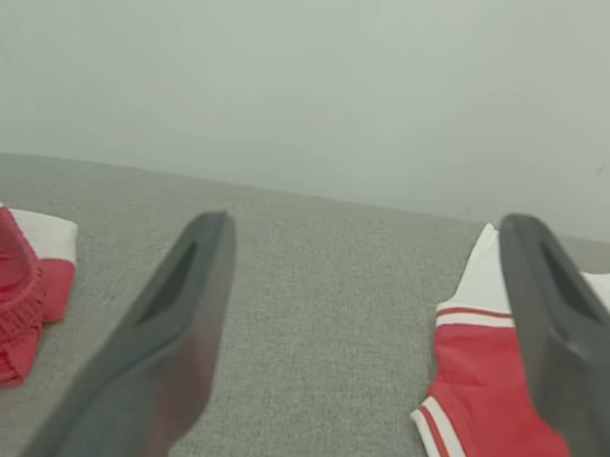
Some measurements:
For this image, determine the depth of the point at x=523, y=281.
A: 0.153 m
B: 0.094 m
B: 0.094 m
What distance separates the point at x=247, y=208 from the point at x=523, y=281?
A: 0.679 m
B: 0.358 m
B: 0.358 m
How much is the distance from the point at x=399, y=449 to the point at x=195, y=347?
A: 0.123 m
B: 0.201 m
B: 0.201 m
